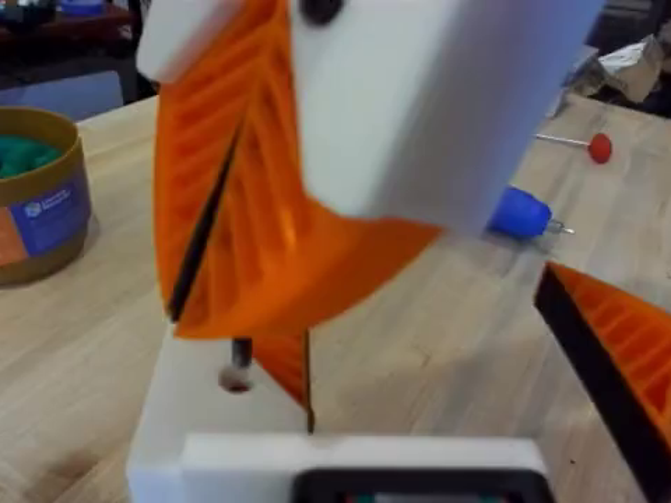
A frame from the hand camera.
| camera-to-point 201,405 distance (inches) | 4.9 |
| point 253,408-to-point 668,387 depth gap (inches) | 1.7 |
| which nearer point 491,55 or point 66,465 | point 491,55 |
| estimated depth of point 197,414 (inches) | 4.8 |
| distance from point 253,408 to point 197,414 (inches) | 0.5 |
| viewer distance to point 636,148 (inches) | 28.9 |
